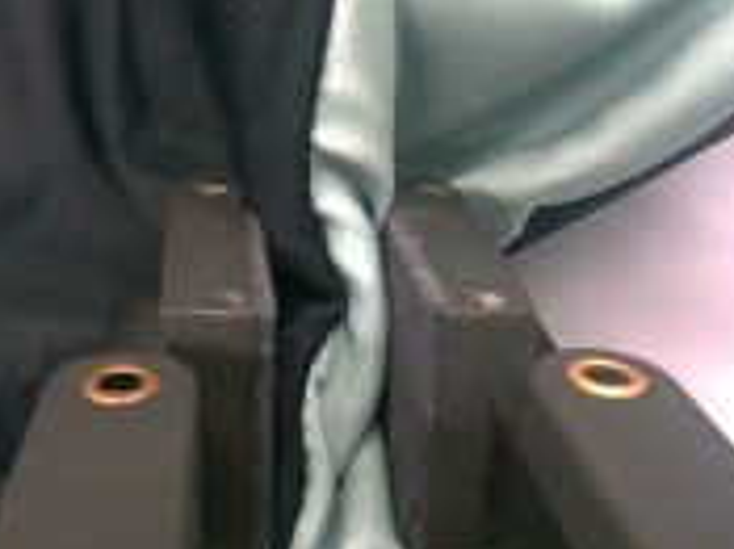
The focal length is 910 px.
How far apart are the spot at (x=132, y=90) and the spot at (x=148, y=379) in real space, point to point, in m? Just the number. Answer: 0.061
which one closer to camera, the spot at (x=685, y=224) or the spot at (x=228, y=287)? Answer: spot at (x=228, y=287)
Give me the depth of the spot at (x=132, y=90). Answer in m. Just the number. Answer: 0.125
